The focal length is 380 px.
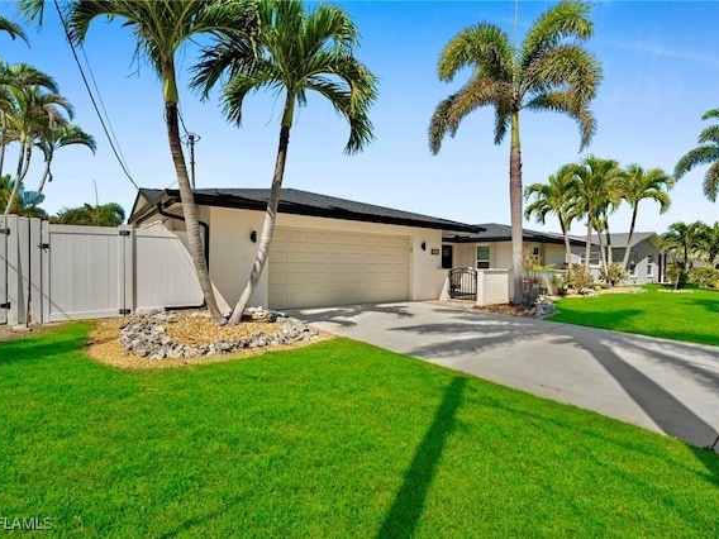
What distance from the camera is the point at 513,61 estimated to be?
1125cm

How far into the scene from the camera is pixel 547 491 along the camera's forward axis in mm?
2507

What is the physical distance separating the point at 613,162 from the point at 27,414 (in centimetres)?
2516

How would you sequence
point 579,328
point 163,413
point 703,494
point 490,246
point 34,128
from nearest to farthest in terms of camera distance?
1. point 703,494
2. point 163,413
3. point 579,328
4. point 34,128
5. point 490,246

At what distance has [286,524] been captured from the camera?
7.10 ft

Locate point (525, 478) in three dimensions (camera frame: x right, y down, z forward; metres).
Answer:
(1.17, 1.47, 2.65)

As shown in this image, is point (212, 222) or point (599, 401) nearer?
point (599, 401)

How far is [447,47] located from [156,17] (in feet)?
27.3

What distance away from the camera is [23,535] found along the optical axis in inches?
81.7

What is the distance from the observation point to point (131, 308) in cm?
860

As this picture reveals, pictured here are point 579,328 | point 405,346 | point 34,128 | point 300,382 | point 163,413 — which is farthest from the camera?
point 34,128

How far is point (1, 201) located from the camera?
80.7 ft

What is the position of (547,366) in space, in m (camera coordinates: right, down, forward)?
(2.81, 1.45, 5.63)

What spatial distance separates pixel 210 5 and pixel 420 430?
21.6 feet

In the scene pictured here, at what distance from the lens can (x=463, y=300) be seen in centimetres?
1391

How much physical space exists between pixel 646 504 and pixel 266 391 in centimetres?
343

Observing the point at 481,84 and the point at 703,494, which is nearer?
the point at 703,494

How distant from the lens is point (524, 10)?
11.1 m

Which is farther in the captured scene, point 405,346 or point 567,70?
point 567,70

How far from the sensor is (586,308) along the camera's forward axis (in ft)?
42.5

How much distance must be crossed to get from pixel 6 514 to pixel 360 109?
7.03 meters

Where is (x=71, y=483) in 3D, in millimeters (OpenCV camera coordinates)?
(-1846, 1378, 2513)

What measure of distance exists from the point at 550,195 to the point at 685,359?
59.2 ft
